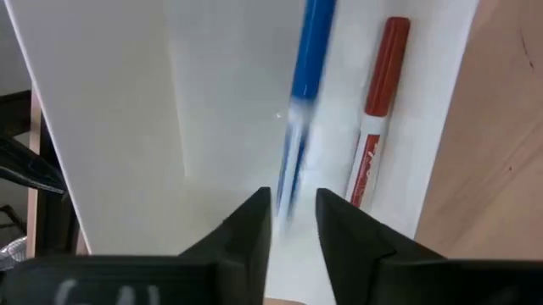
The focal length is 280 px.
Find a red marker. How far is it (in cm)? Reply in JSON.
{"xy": [385, 80], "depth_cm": 13.5}
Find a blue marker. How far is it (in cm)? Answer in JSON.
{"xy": [316, 53], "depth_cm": 13.9}
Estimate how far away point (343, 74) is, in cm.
14.3
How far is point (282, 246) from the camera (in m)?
0.19
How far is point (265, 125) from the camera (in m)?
0.16
